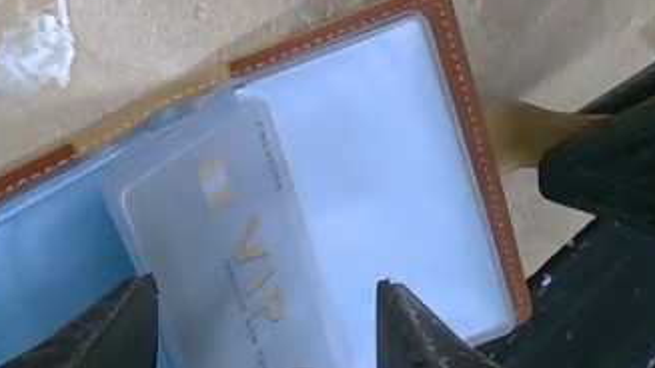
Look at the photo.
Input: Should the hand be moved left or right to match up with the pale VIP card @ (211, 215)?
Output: Left
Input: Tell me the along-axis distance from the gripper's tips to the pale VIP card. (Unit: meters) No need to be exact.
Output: 0.02 m
